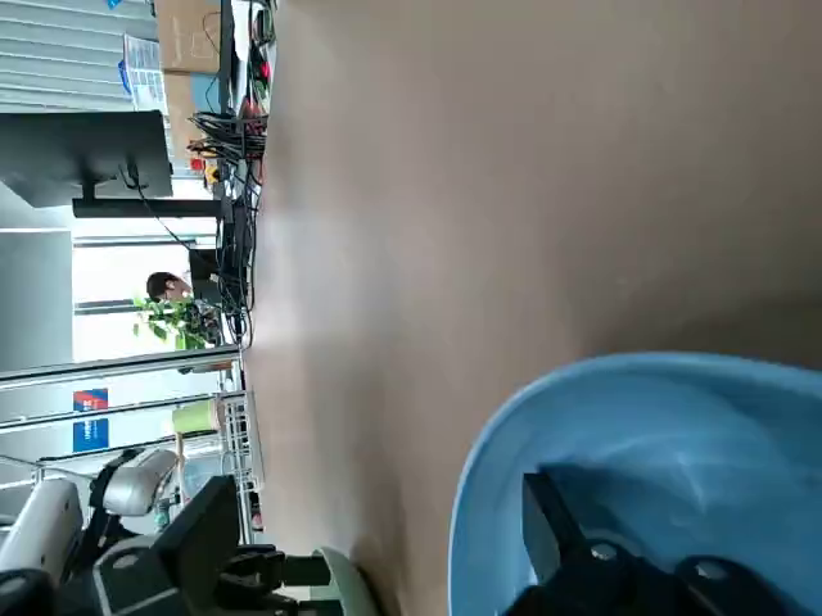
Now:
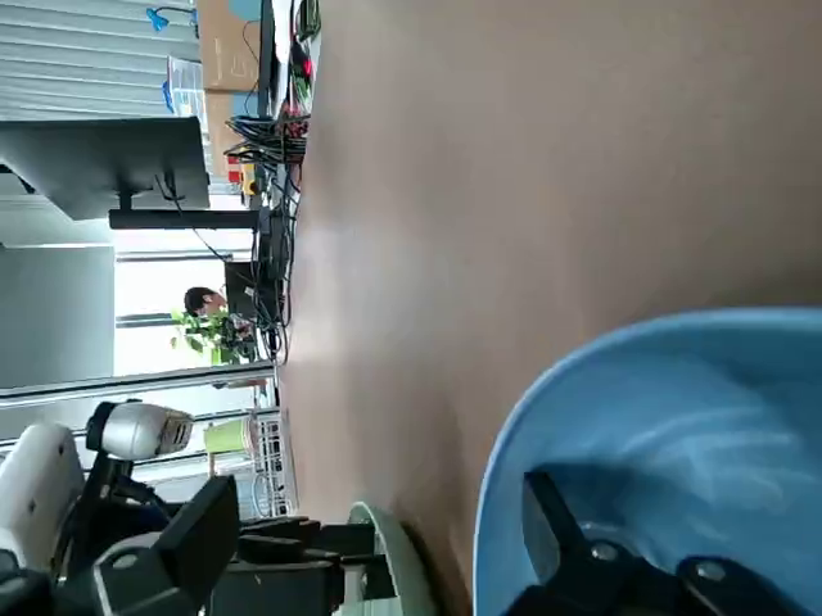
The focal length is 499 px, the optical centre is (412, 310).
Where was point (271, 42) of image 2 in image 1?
[231, 41]
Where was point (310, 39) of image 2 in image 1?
[267, 45]
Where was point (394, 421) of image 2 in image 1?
[341, 388]
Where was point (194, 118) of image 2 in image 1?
[156, 111]
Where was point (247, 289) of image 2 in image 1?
[212, 275]
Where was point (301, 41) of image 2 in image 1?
[259, 46]
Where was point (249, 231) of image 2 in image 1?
[213, 219]
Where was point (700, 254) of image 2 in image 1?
[497, 262]
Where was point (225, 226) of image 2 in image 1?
[189, 215]
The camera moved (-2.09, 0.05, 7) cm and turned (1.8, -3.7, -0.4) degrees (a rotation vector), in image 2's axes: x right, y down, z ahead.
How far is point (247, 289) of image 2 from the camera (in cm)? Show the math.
Same point in image 1: (212, 275)
Lens distortion: small
Corrected for the turn = (212, 275) rotated by (-1.8, 3.7, 0.4) degrees = (249, 290)
Shift in x = 249 - 247 = 2 px, too small to triangulate
Depth ≈ 110.5 cm
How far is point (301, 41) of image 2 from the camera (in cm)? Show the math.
Same point in image 1: (259, 46)
Lens distortion: small
Corrected for the turn = (259, 46) rotated by (-1.8, 3.7, 0.4) degrees = (297, 69)
Shift in y = 69 - 41 = 28 px
Pixels from centre = 69 - 310 = -241 px
Depth = (focal length * move down - pixels from centre * move ahead) / shift = (499 * 0.05 - (-241) * 7) / 28 = (24.95 - (-1687)) / 28 = 1711.95 / 28 = 61.1 cm
